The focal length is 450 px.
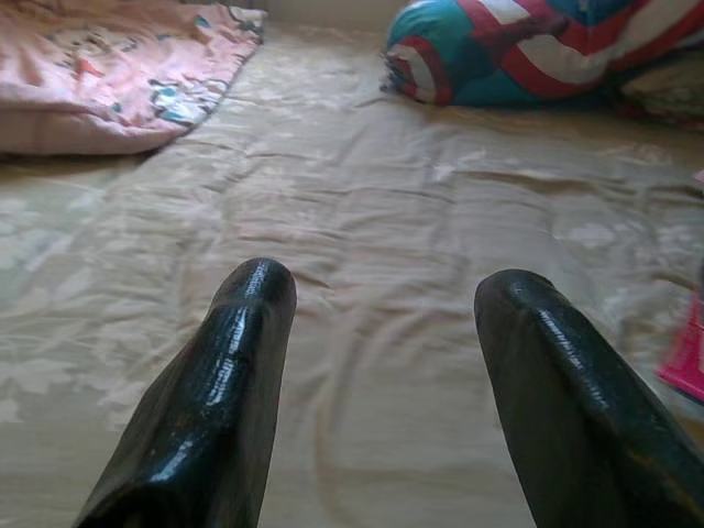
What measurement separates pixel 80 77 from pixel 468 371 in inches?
30.96

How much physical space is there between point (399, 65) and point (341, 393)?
2.308ft

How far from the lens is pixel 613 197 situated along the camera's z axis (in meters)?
0.64

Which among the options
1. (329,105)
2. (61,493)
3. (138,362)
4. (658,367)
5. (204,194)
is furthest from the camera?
(329,105)

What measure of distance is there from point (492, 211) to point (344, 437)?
384 mm

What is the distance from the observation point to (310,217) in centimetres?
53.1

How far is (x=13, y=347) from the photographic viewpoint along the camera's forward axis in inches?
13.50

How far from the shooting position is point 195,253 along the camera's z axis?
0.46 meters

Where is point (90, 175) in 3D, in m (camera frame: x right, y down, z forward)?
(-0.326, -0.112, 0.547)

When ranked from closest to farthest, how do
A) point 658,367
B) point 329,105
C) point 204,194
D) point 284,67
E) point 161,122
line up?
point 658,367 < point 204,194 < point 161,122 < point 329,105 < point 284,67

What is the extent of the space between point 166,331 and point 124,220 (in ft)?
0.60

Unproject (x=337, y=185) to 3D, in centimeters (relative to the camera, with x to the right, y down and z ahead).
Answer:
(-2.0, -10.8, 59.8)

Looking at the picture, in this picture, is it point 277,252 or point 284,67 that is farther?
point 284,67

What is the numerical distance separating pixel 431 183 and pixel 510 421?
0.56 meters

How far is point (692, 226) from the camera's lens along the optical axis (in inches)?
23.49

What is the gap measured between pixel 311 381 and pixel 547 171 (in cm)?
53.8

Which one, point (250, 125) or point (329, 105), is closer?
point (250, 125)

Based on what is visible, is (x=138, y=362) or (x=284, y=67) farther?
(x=284, y=67)

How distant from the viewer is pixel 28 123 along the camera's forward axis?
1.711 feet

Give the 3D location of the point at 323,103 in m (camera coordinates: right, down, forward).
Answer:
(-0.052, -0.301, 0.820)

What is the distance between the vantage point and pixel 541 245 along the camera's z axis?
53.3 centimetres

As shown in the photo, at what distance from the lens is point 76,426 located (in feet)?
0.98

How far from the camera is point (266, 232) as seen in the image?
0.50 meters
